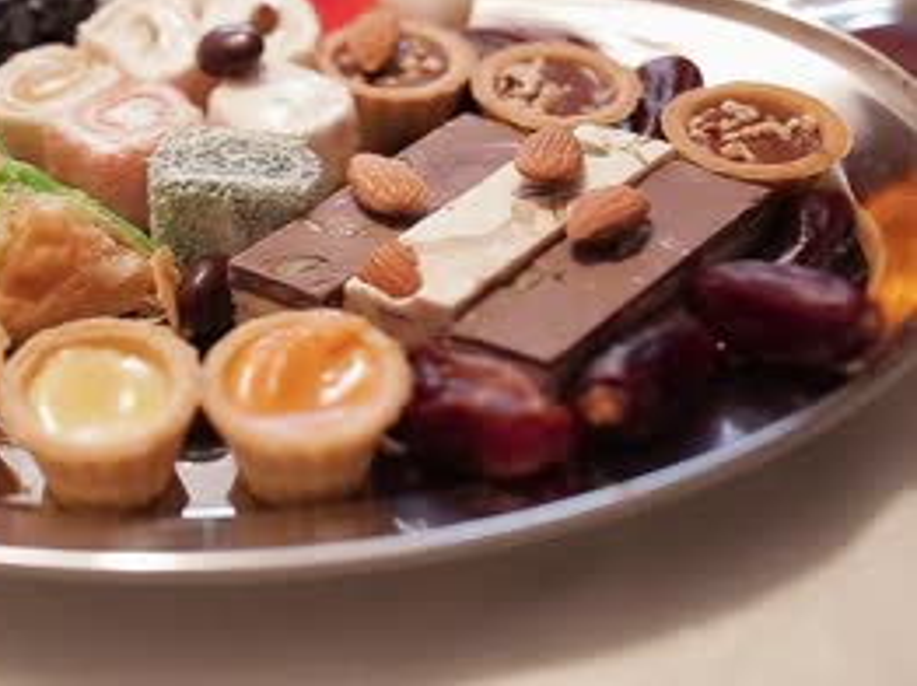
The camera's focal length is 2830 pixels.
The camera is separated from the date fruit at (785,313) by 0.57 m.
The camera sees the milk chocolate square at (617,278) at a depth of 0.59 m.
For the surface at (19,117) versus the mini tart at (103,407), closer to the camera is the mini tart at (103,407).
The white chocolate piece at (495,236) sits 0.61 m from the camera.
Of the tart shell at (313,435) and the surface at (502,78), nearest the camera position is the tart shell at (313,435).
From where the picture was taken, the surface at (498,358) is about 0.57 m away.
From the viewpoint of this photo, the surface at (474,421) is 0.56 m away.
